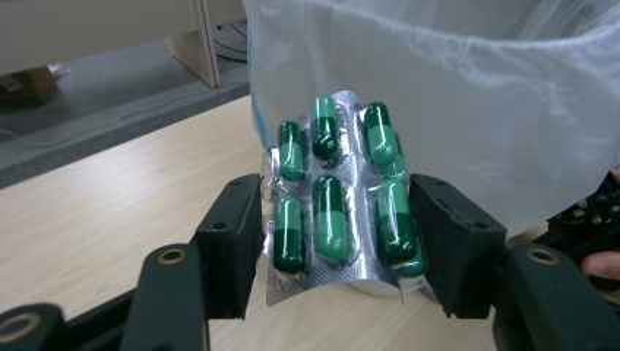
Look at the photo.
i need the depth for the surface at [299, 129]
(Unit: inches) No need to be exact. Around 5 inches.
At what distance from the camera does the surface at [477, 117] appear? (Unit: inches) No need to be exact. Around 5 inches.
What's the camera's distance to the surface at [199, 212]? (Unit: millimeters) Estimated at 361 millimeters.
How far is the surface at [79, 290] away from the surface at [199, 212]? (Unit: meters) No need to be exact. About 0.13 meters.
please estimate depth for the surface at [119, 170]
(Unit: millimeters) 398 millimeters from the camera.
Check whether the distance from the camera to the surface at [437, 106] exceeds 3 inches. yes
